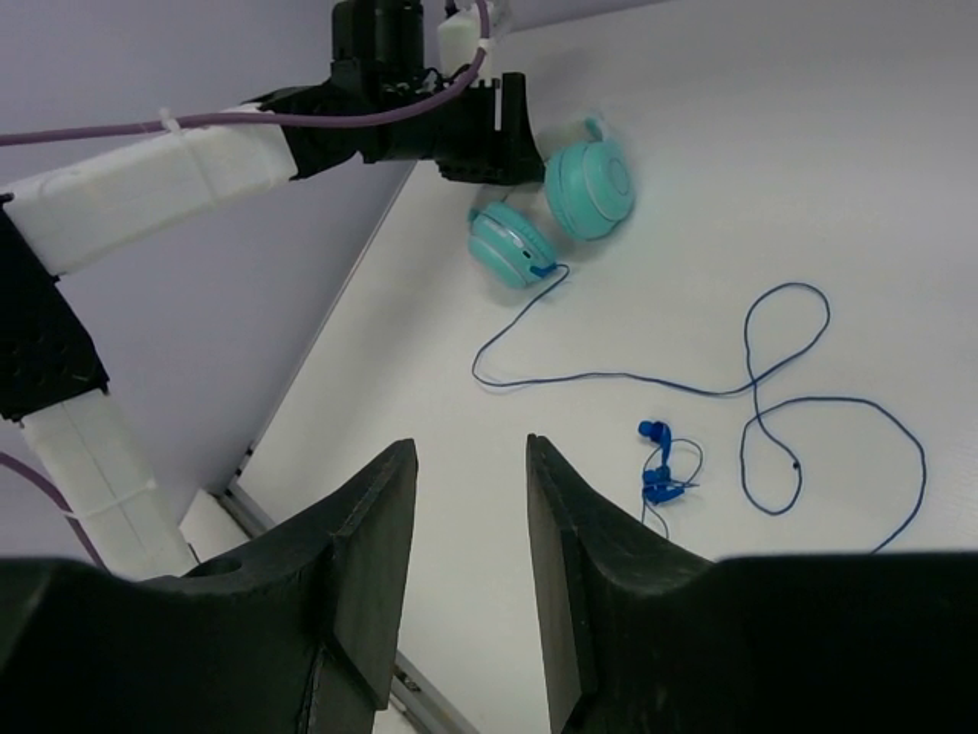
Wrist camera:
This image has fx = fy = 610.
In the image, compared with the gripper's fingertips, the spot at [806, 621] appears lower.
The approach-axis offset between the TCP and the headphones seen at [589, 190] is 35.0 cm.
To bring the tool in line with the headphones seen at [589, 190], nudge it right.
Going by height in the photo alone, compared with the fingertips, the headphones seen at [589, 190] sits higher.
